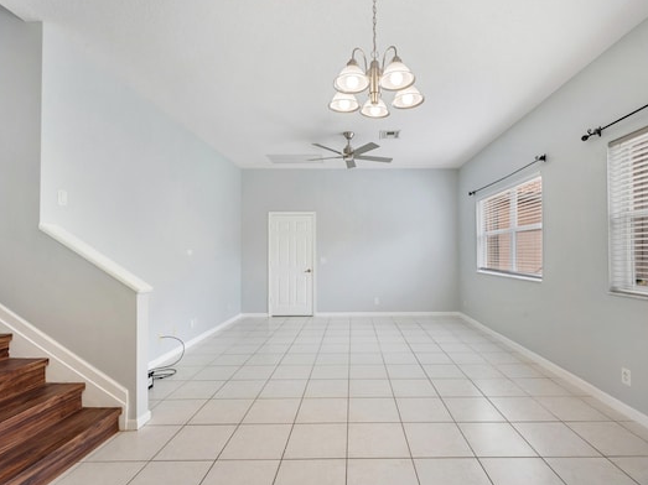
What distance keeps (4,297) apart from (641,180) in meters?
4.58

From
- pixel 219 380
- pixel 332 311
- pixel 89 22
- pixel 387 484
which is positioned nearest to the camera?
pixel 387 484

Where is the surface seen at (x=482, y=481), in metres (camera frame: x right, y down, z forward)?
(0.86, 1.29, 1.59)

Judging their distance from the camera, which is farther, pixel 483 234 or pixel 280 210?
pixel 280 210

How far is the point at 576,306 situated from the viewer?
8.62 feet

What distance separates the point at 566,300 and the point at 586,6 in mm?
2321

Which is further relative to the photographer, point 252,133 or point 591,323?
point 252,133

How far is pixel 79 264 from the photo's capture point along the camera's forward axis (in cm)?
236

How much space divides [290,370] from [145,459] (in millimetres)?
1542

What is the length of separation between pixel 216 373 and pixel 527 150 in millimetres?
4229

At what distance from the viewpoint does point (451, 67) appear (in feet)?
8.61

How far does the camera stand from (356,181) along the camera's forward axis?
236 inches

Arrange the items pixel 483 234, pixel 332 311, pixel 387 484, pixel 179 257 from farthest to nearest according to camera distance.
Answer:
pixel 332 311, pixel 483 234, pixel 179 257, pixel 387 484

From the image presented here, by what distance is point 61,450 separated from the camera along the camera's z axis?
1.89 meters

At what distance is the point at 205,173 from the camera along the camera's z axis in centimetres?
476

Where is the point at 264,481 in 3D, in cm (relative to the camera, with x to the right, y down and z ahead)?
(-31, 130, 171)

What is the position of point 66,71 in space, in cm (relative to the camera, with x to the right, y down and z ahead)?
(-194, -130, 261)

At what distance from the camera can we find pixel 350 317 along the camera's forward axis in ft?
19.3

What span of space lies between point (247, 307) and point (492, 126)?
5067 millimetres

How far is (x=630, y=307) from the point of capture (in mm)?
2082

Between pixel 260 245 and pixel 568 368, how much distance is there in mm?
5015

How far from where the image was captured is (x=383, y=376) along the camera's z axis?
10.1 feet

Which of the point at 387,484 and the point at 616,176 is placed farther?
the point at 616,176
